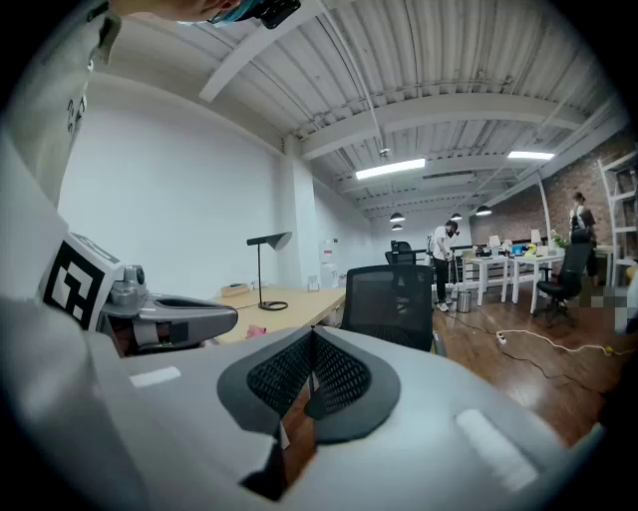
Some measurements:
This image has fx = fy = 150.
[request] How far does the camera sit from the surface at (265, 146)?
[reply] 5.8ft
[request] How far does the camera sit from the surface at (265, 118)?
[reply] 5.3ft
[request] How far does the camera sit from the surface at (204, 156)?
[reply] 3.7ft
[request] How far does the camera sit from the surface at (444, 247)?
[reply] 6.9ft
